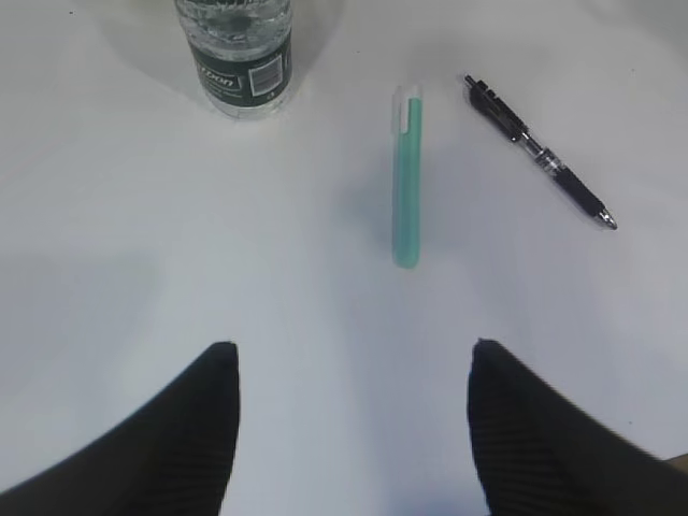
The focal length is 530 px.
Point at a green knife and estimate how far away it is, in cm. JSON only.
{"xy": [407, 177], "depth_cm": 35.5}
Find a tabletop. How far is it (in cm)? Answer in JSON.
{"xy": [162, 270], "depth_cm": 33.5}
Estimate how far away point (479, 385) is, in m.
0.11
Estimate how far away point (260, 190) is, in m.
0.35
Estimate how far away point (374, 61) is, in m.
0.38
